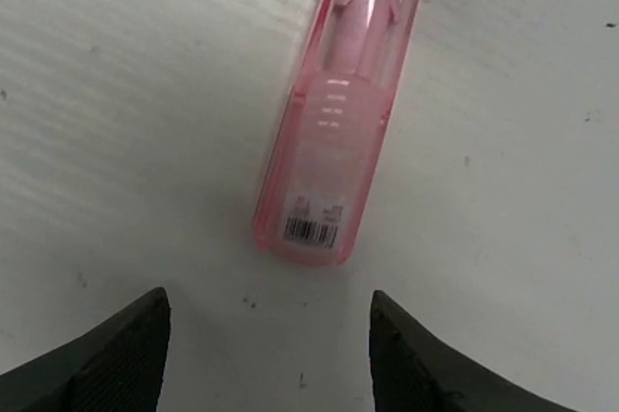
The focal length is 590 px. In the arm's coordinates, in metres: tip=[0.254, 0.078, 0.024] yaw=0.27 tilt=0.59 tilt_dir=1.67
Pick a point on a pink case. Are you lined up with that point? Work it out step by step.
Pink case: at (316, 186)
Spot straight below the gripper: (263, 281)
Gap right in the image ≈ 0.012 m
Gap up in the image ≈ 0.030 m
Image right, in the arm's axes = (cos(yaw), sin(yaw)) = (cos(0.27), sin(0.27)) = (0.964, 0.267)
Image up, in the arm's axes = (-sin(yaw), cos(yaw)) = (-0.267, 0.964)
Move = gap right · image right + gap up · image up = 0.012 · (0.964, 0.267) + 0.030 · (-0.267, 0.964) = (0.004, 0.032) m
Target = tip + move = (0.254, 0.078) + (0.004, 0.032) = (0.258, 0.110) m
Length of the move = √(0.004² + 0.032²) = 0.032 m
Lined up (within 0.02 m)? 0.032 ≥ 0.02, so no
